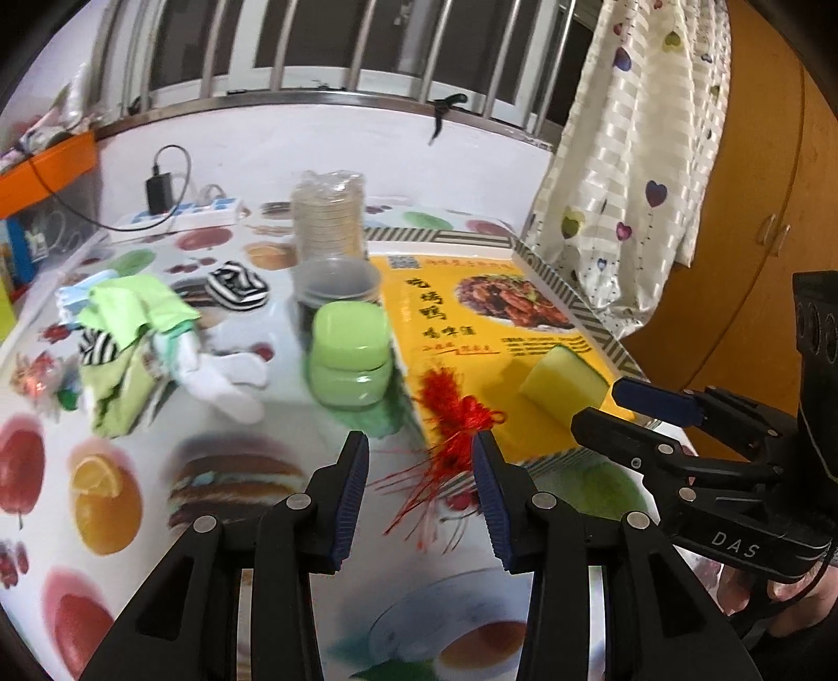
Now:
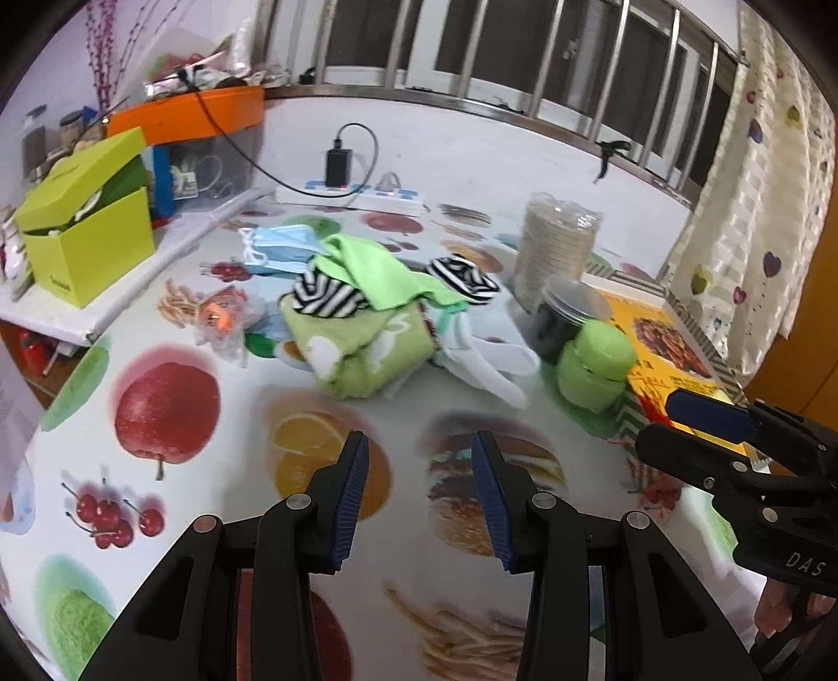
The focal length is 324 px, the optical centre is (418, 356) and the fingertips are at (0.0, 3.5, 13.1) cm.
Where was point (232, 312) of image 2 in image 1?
[38, 379]
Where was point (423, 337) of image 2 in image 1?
[142, 370]
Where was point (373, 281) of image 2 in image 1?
[117, 323]
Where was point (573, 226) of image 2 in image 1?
[327, 198]
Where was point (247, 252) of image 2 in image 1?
[61, 313]
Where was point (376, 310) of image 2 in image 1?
[122, 349]
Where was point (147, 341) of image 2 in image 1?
[4, 416]
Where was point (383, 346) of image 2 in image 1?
[125, 383]
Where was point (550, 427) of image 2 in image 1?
[300, 435]
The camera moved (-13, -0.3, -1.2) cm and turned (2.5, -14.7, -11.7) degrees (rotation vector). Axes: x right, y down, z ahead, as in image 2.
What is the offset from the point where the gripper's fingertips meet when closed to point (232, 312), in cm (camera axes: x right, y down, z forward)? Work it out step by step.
Match in image 1: (38, 379)
Lens distortion: too large to triangulate
Depth by eye ≈ 19.5 cm
Right of the camera ≈ -12.7 cm
Down from the camera ≈ -3.0 cm
Offset = (right, down, depth) − fingertips = (-12.7, -3.0, 19.5) − (0.0, 3.5, 13.1) = (-12.7, -6.5, 6.4) cm
Between the fingers? no
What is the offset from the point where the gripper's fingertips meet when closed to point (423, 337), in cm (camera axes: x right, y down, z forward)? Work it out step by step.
Match in image 1: (142, 370)
Lens distortion: too large to triangulate
Depth by eye ≈ 19.6 cm
Right of the camera = (x − centre x) × depth / focal length = (423 − 418) × 19.6 / 324 = 0.3 cm
Down from the camera = (y − centre y) × depth / focal length = (337 − 356) × 19.6 / 324 = -1.1 cm
Offset = (right, down, depth) − fingertips = (0.3, -1.1, 19.6) − (0.0, 3.5, 13.1) = (0.3, -4.6, 6.5) cm
Between the fingers? no
